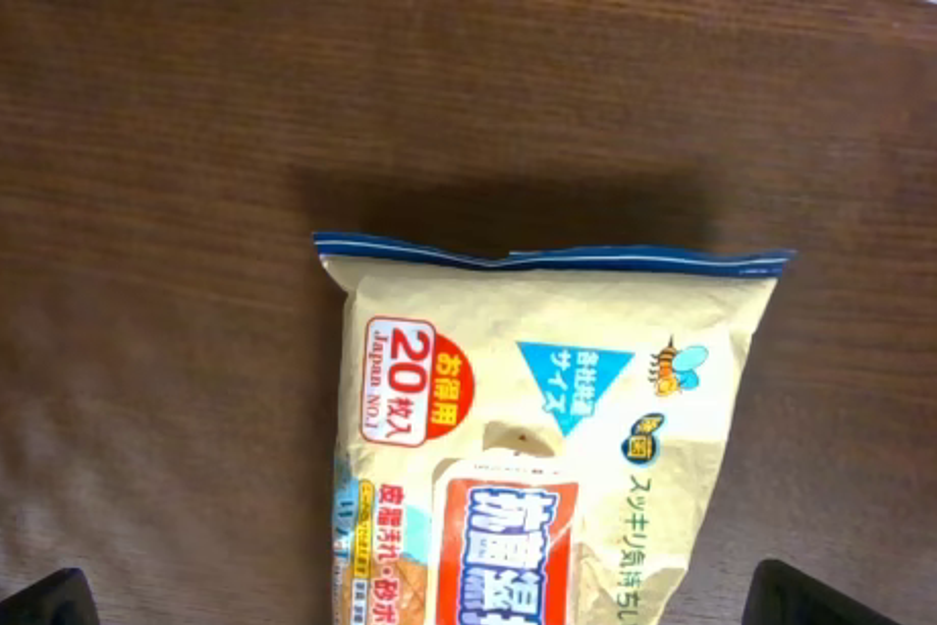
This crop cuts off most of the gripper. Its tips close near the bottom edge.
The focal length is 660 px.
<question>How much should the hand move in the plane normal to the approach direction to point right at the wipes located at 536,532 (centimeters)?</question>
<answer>Move the gripper 3.5 centimeters right and 6.4 centimeters down.</answer>
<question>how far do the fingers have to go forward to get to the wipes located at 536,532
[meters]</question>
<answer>0.092 meters more.</answer>
